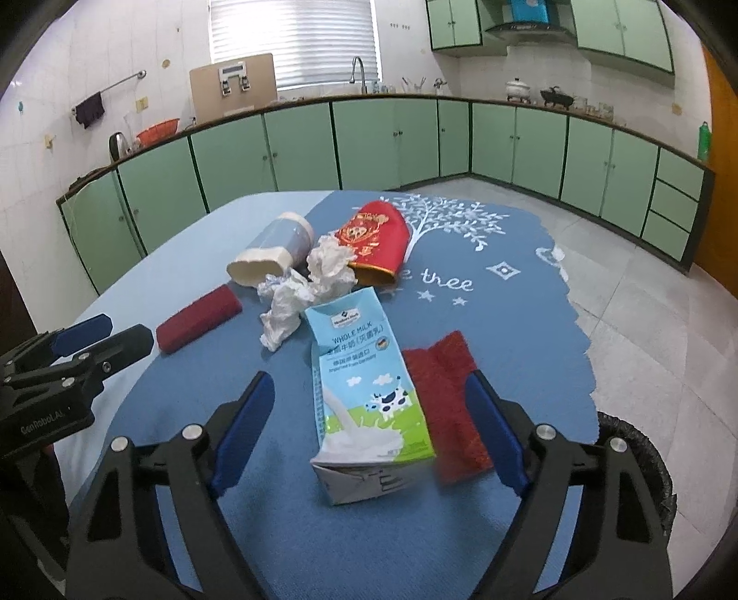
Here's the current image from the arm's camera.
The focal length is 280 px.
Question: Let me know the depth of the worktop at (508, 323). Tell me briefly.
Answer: The depth is 18.8 cm.

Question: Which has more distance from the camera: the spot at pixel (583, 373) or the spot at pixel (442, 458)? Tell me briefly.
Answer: The more distant is the spot at pixel (583, 373).

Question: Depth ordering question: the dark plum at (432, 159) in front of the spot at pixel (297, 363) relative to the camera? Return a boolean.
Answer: I don't see a dark plum.

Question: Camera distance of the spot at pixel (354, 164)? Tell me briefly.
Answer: Roughly 170.3 cm.

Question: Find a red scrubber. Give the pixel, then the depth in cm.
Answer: (443, 388), 14.1 cm

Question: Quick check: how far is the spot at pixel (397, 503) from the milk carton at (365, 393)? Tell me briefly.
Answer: I get 5.8 cm.

